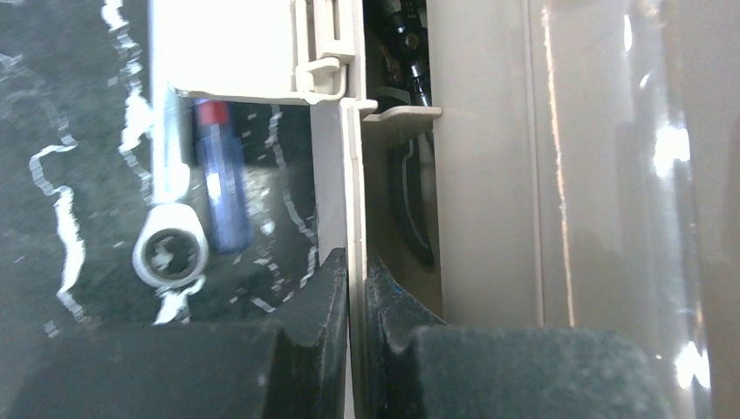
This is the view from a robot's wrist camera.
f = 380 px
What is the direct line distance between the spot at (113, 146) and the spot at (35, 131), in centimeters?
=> 3.2cm
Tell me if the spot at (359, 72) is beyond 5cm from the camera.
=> yes
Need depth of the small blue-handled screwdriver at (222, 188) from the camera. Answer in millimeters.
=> 188mm
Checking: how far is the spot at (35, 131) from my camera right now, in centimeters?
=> 17.4cm
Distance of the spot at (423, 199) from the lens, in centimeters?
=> 20.5cm
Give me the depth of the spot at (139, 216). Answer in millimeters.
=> 188mm
